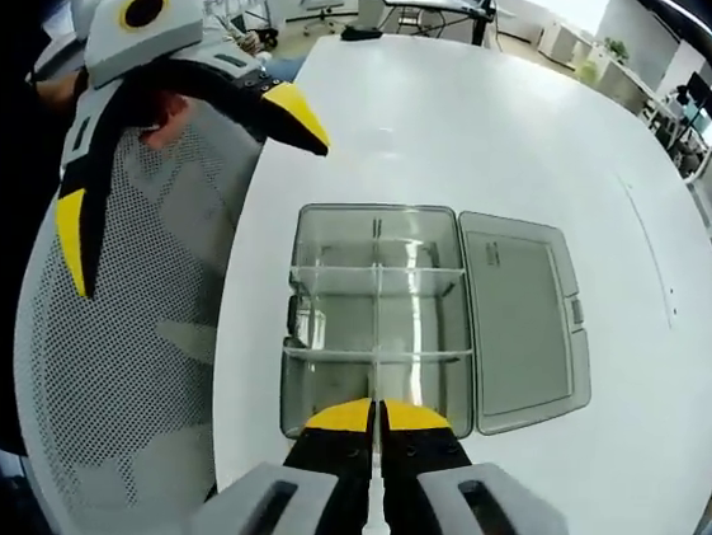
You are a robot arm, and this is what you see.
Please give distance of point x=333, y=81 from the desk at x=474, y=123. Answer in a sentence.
A straight line from point x=333, y=81 to the desk at x=474, y=123 would be 9.2 in long.

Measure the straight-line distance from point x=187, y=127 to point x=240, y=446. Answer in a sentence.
Measured point to point, point x=187, y=127 and point x=240, y=446 are 11.8 in apart.

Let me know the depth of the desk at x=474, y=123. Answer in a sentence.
The range from the camera to the desk at x=474, y=123 is 12.2 in.

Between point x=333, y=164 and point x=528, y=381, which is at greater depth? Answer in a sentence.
For point x=333, y=164 versus point x=528, y=381, the deeper object is point x=333, y=164.

